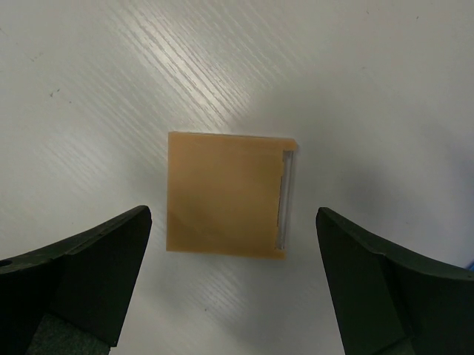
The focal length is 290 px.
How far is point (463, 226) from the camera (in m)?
0.162
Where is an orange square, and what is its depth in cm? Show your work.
Pixel: (227, 194)
Edge pixels: (167, 191), (291, 199)
Span in the image = √((291 − 167)² + (199 − 191)²) = 124 px
Actual span ≈ 6.8 cm
Distance = focal length × actual span ÷ span in the image = 290 × 6.8 ÷ 124 = 15.9 cm
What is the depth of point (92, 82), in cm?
15.6
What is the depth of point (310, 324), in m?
0.176
